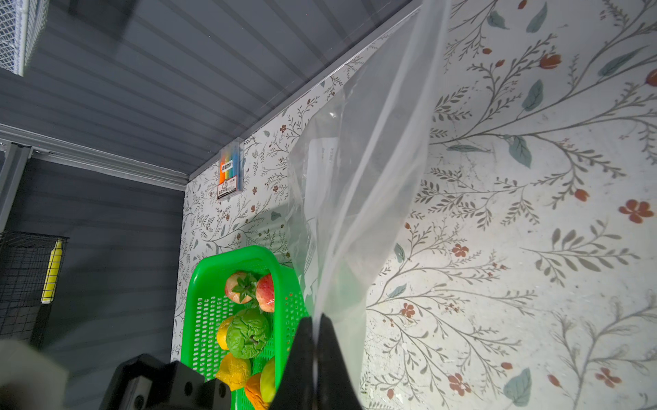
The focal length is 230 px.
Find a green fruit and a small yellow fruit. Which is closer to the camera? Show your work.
Green fruit: pixel (247, 335), depth ≈ 37.0 cm
Small yellow fruit: pixel (220, 338), depth ≈ 41.8 cm
Depths: 37.0 < 41.8
Answer: green fruit
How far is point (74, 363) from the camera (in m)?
0.548
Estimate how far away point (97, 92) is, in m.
0.480
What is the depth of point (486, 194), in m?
0.249
